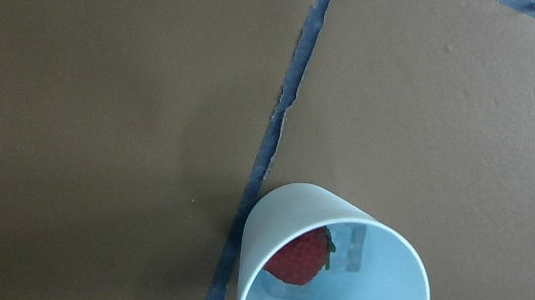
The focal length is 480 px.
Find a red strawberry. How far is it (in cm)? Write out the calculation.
Pixel: (297, 263)
Edge pixels: (276, 277), (330, 240)
Span in pixels = sqrt((330 - 276)**2 + (277 - 240)**2) = 65 px
Actual span ~ 3.2 cm
Distance from the camera = focal length * actual span / span in pixels = 480 * 3.2 / 65 = 23.6 cm
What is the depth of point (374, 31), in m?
0.26
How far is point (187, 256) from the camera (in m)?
0.25
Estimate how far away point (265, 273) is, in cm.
24.8
